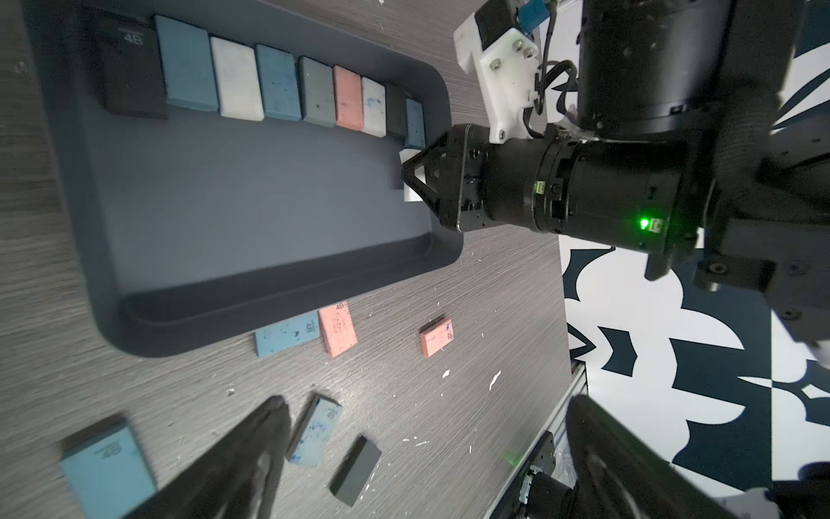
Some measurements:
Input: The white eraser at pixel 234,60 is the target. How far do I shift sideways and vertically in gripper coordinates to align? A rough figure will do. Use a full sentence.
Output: It's 12 centimeters to the left and 11 centimeters up in the gripper's frame.
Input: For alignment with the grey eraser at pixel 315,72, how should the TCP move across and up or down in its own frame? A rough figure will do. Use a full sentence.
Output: The gripper should go 8 centimeters to the left and 10 centimeters up.
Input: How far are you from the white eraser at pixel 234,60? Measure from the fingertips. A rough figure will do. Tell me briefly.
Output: That's about 23 centimeters.
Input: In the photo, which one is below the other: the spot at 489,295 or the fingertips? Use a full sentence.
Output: In the photo, the fingertips are below the spot at 489,295.
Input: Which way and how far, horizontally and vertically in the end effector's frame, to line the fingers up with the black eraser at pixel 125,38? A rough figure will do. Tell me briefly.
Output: You'd move 16 centimeters to the left and 11 centimeters up.
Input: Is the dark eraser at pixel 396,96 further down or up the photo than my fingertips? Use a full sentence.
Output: In the photo, the dark eraser at pixel 396,96 appears further up.
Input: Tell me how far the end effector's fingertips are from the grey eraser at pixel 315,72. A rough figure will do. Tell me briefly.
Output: The grey eraser at pixel 315,72 is 24 centimeters away.
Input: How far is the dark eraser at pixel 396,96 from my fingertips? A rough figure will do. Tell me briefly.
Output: My estimate: 27 centimeters.
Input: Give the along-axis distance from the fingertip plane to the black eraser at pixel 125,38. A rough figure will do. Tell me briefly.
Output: Roughly 13 centimeters ahead of the tips.
